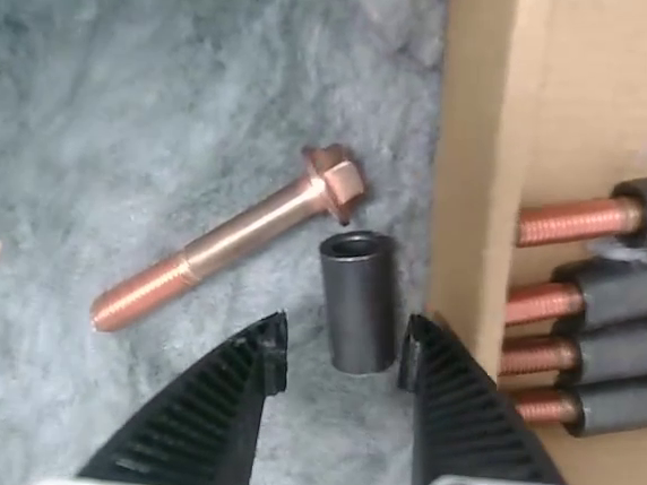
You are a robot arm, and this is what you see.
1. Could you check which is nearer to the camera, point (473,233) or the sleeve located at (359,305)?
Point (473,233).
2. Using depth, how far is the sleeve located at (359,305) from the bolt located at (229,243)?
1.4 inches.
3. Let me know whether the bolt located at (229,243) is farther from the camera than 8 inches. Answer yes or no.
No.
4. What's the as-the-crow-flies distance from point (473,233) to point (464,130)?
0.9 inches.
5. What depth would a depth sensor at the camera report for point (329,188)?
4.6 inches.
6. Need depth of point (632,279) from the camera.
5.1 inches.
